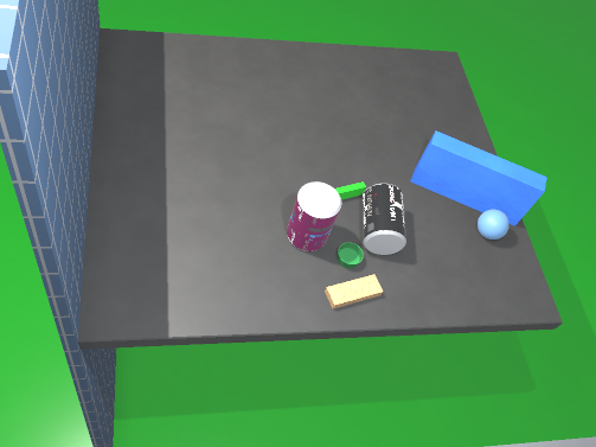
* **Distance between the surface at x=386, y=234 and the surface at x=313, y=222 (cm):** 13
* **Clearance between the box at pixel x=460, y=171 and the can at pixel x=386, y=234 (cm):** 8
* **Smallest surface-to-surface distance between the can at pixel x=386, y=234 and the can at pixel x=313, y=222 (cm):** 6
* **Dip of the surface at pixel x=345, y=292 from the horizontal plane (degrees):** 0
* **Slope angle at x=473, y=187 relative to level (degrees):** 90
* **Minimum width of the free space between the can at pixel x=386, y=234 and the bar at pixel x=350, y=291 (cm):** 5
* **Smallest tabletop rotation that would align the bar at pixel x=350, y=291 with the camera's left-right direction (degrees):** 22
